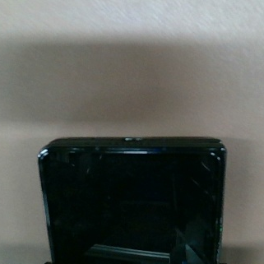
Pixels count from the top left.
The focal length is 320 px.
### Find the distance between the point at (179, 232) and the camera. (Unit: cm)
12.3 cm.

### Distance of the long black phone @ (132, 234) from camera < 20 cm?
Yes.

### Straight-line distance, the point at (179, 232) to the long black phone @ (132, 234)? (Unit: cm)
1.9 cm.

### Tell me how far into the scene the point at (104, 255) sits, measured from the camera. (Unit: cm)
13.0 cm.

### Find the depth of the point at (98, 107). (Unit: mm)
125 mm.

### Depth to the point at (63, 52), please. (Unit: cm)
11.9 cm.

